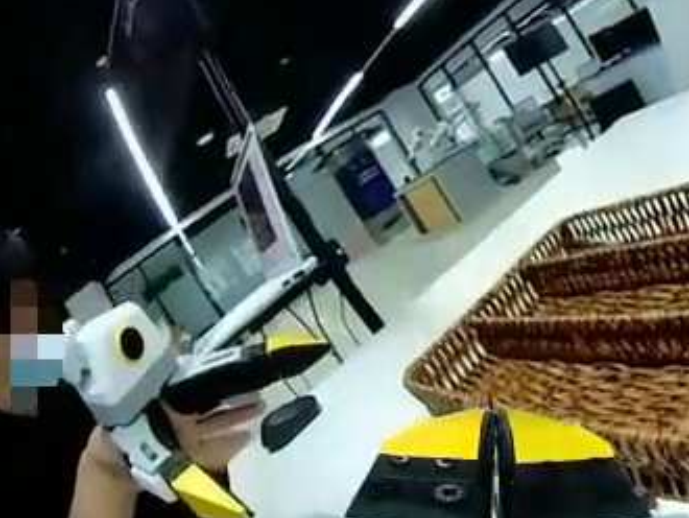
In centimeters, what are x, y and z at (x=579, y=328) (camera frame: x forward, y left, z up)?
(25.7, -15.0, -4.8)

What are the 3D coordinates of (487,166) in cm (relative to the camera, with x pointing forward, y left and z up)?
(513.7, -173.2, 115.0)

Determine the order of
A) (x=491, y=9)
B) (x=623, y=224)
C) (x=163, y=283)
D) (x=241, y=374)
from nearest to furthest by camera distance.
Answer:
(x=241, y=374) → (x=623, y=224) → (x=491, y=9) → (x=163, y=283)

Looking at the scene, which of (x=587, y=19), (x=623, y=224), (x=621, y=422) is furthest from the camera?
(x=587, y=19)

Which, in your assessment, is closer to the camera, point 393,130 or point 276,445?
point 276,445

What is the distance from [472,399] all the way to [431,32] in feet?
19.06

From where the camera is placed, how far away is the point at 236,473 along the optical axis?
55.0 cm

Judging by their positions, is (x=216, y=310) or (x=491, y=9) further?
(x=216, y=310)

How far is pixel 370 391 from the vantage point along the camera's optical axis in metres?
0.52

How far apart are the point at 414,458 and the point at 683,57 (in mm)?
1147

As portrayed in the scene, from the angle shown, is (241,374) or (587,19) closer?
(241,374)

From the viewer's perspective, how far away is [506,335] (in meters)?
0.34

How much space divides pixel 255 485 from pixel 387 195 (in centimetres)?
542.8

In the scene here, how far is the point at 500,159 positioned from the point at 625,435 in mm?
5308

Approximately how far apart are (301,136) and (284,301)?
5.39 meters

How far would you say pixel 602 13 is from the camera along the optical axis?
12.573 ft

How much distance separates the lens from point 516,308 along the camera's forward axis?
1.319ft

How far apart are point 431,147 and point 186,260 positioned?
3.62 metres

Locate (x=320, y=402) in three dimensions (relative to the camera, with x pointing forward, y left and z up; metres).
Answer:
(0.595, 0.042, -0.196)

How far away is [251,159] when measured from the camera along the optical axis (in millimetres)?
781

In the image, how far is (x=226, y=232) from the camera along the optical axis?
593.9 cm

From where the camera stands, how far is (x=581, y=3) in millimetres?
3987

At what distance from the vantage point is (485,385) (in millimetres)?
344
